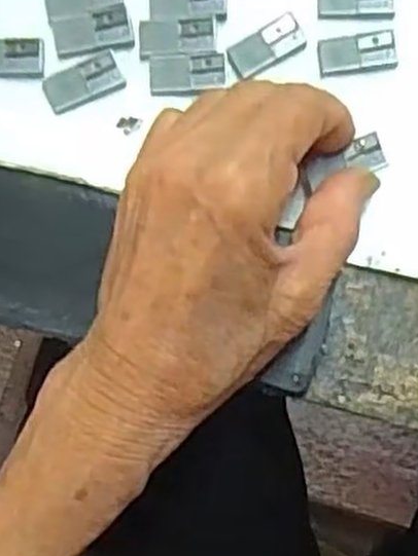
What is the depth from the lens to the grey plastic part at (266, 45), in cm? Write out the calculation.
Edge pixels: (232, 69), (300, 27)
Actual size across the view ≈ 2.9 cm
Size in pixels = √((300 − 232)² + (69 − 27)²) = 80 px
Focal length ≈ 790 px
Distance from the camera = focal length × actual size ÷ size in pixels = 790 × 2.9 ÷ 80 = 28.6 cm
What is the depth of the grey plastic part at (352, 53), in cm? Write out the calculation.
Edge pixels: (318, 58), (395, 49)
Actual size across the view ≈ 2.8 cm
Size in pixels = √((395 − 318)² + (58 − 49)²) = 78 px
Distance from the camera = focal length × actual size ÷ size in pixels = 790 × 2.8 ÷ 78 = 28.4 cm
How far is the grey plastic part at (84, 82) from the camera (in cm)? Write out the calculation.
Edge pixels: (46, 99), (119, 67)
Actual size across the view ≈ 2.8 cm
Size in pixels = √((119 − 46)² + (99 − 67)²) = 80 px
Distance from the camera = focal length × actual size ÷ size in pixels = 790 × 2.8 ÷ 80 = 27.6 cm
